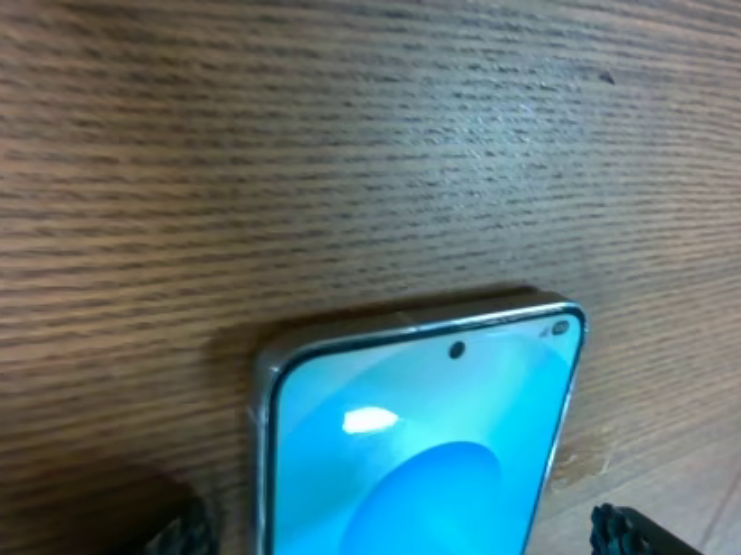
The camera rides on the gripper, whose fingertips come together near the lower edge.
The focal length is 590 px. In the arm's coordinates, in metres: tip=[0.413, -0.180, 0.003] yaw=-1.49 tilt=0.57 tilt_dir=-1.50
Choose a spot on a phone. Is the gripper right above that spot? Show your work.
Phone: at (413, 399)
Spot straight below the gripper: (366, 488)
Error right in the picture ~ 0.009 m
Error up in the picture ~ 0.015 m
Picture right, in the arm's axes = (cos(yaw), sin(yaw)) = (cos(-1.49), sin(-1.49)) = (0.081, -0.997)
Picture up, in the arm's axes = (-sin(yaw), cos(yaw)) = (0.997, 0.081)
Move = error right * picture right + error up * picture up = 0.009 * (0.081, -0.997) + 0.015 * (0.997, 0.081) = (0.016, -0.008) m
Target = tip + move = (0.413, -0.180) + (0.016, -0.008) = (0.429, -0.188) m
Distance to move = sqrt(0.016**2 + (-0.008)**2) = 0.018 m
Lined up (within 0.02 m)? 0.018 < 0.02, so yes
